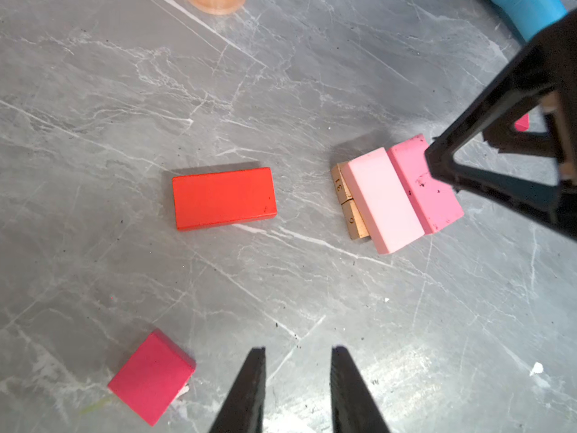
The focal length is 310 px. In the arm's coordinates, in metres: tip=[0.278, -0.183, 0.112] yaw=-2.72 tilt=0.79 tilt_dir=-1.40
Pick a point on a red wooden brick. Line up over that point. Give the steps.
Red wooden brick: pixel (229, 197)
Where the gripper would land: (256, 329)
Gap right in the picture ≈ -0.020 m
Gap up in the picture ≈ 0.073 m
Picture right, in the arm's axes = (cos(yaw), sin(yaw)) = (cos(-2.72), sin(-2.72)) = (-0.912, -0.409)
Picture up, in the arm's axes = (-sin(yaw), cos(yaw)) = (0.409, -0.912)
Move = gap right * picture right + gap up * picture up = -0.020 * (-0.912, -0.409) + 0.073 * (0.409, -0.912) = (0.048, -0.058) m
Goal = tip + move = (0.278, -0.183) + (0.048, -0.058) = (0.326, -0.241) m
Length of the move = sqrt(0.048^2 + (-0.058)^2) = 0.075 m
Lined up before moving (within 0.02 m)? 0.075 >= 0.02, so no
